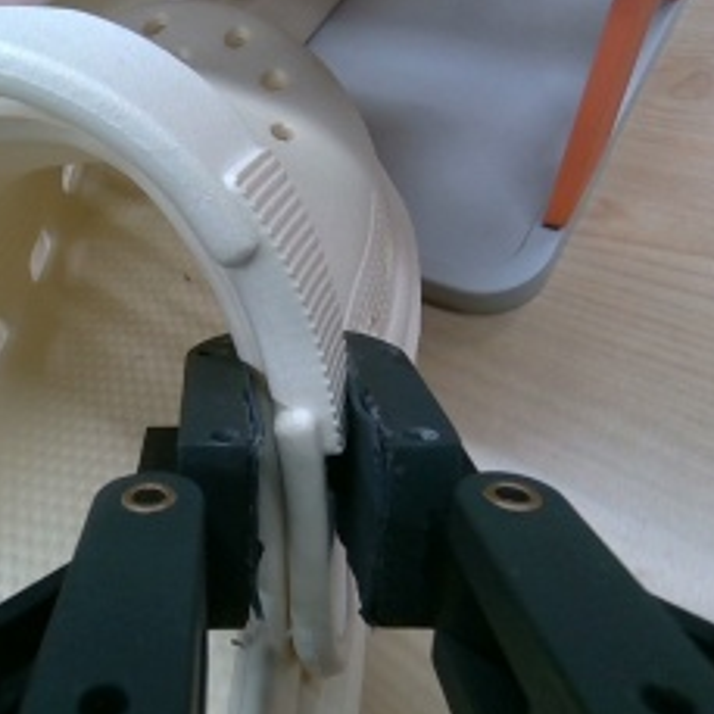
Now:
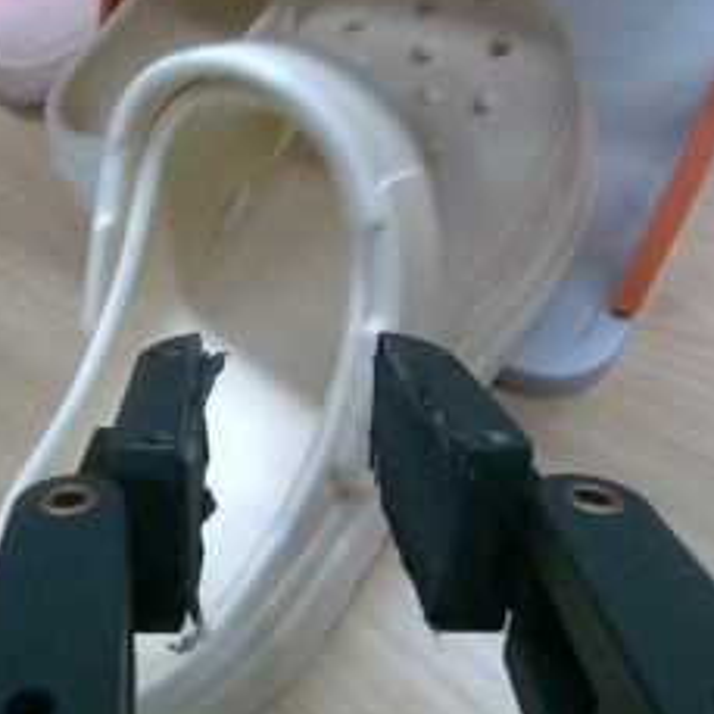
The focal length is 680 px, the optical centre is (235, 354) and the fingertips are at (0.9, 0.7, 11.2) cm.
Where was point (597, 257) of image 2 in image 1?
[530, 173]
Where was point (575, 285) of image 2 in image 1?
[511, 201]
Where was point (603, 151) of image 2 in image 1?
[533, 72]
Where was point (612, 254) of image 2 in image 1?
[547, 168]
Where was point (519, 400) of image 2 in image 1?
[463, 318]
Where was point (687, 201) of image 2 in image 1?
[614, 103]
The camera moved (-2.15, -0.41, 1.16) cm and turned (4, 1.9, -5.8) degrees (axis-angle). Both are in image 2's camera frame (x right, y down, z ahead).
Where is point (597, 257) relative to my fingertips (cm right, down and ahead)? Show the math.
Match in image 1: (530, 173)
Lens distortion: small
Without the rotation = (530, 173) rotated by (-4, -1.9, 5.8) degrees = (513, 254)
Disparity in x = 513 - 597 = -84 px
Pixels from centre = 513 - 235 = 278 px
Depth = (focal length · move right - pixels from centre · move ahead) / disparity = (680 · (-2.15) - 278 · 1.16) / (-84) = (-1462 - 322.48) / (-84) = -1784.48 / (-84) = 21.2 cm
Right of the camera = (x - centre x) · depth / focal length = (597 - 235) · 21.2 / 680 = 11.3 cm
Down from the camera = (y - centre y) · depth / focal length = (257 - 354) · 21.2 / 680 = -3.0 cm
Offset = (right, down, depth) - fingertips = (11.3, -3.0, 21.2) - (0.9, 0.7, 11.2) = (10.4, -3.7, 10.0) cm
Between the fingers? no
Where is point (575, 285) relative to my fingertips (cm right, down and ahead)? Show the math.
Match in image 1: (511, 201)
Lens distortion: small
Without the rotation = (511, 201) rotated by (-4, -1.9, 5.8) degrees = (493, 278)
Disparity in x = 493 - 575 = -82 px
Pixels from centre = 493 - 235 = 258 px
Depth = (focal length · move right - pixels from centre · move ahead) / disparity = (680 · (-2.15) - 258 · 1.16) / (-82) = (-1462 - 299.28) / (-82) = -1761.28 / (-82) = 21.5 cm
Right of the camera = (x - centre x) · depth / focal length = (575 - 235) · 21.5 / 680 = 10.8 cm
Down from the camera = (y - centre y) · depth / focal length = (285 - 354) · 21.5 / 680 = -2.2 cm
Offset = (right, down, depth) - fingertips = (10.8, -2.2, 21.5) - (0.9, 0.7, 11.2) = (9.9, -2.9, 10.3) cm
Between the fingers? no
